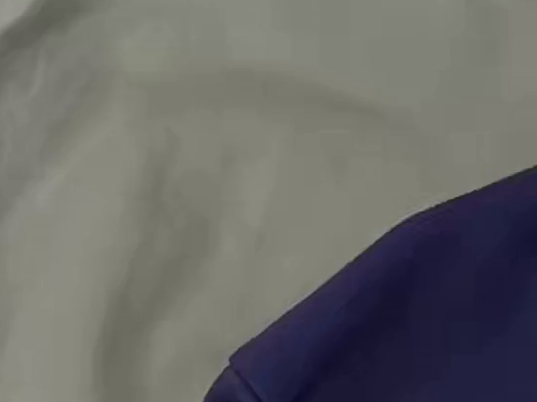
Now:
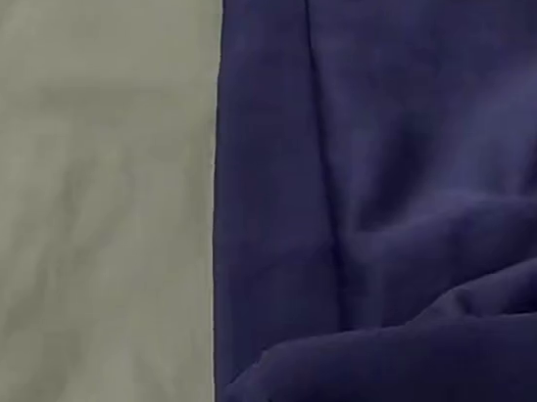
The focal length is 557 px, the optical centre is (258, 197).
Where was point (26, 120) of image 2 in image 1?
[220, 102]
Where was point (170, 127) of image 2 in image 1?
[425, 180]
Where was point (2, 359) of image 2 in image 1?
out of view
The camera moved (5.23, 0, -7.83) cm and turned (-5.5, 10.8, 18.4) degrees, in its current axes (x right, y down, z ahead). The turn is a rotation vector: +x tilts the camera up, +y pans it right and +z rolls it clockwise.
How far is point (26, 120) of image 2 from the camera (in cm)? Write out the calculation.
Match in image 1: (220, 102)
Lens distortion: too large to triangulate
Estimated depth ≈ 24.3 cm
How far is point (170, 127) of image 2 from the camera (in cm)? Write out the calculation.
Match in image 1: (425, 180)
Lens distortion: small
With the camera's turn undone = (425, 180) rotated by (5.5, -10.8, -18.4) degrees = (297, 94)
Parallax in x = 297 − 170 = 127 px
Pixels from centre = 297 − 258 = 39 px
Depth = (focal length × move right − pixels from centre × move ahead) / parallax = (557 × 5.23 − 39 × (-7.83)) / 127 = (2913.11 − (-305.37)) / 127 = 3218.48 / 127 = 25.3 cm
